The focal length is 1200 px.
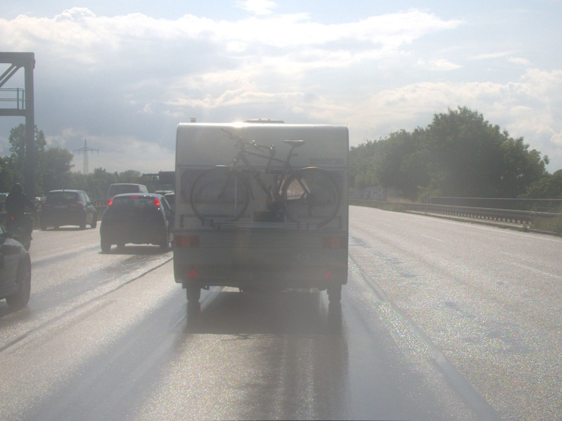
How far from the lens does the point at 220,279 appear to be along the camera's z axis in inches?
573

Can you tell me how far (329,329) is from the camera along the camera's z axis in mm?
14406

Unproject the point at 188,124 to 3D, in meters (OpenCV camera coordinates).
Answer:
(-1.14, -1.06, 14.82)

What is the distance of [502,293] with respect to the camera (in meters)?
18.3

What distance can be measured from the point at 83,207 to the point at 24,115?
10.9 meters

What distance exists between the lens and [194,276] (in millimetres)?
14293

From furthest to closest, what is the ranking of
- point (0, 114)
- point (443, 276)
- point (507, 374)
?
point (0, 114)
point (443, 276)
point (507, 374)

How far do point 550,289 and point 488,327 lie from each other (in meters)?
5.64

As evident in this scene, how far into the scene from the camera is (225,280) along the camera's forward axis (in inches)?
573

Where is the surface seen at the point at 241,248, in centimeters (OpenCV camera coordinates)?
(-47, 45, 1442)

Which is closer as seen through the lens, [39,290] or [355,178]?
[355,178]

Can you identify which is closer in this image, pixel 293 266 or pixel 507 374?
pixel 507 374

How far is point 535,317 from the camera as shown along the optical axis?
14.7 meters

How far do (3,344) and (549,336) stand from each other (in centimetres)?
557

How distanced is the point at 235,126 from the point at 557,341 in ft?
15.7

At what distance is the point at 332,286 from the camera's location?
14.7 m

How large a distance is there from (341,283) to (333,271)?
0.19 m

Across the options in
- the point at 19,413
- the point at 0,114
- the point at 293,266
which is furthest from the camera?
the point at 0,114

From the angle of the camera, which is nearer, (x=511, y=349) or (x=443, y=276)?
(x=511, y=349)

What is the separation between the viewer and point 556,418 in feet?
26.4

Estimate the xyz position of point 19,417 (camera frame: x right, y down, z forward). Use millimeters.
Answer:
(-1760, 1388, 8149)

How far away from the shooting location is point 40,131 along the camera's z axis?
5635 centimetres

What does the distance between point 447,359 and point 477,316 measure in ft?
12.6
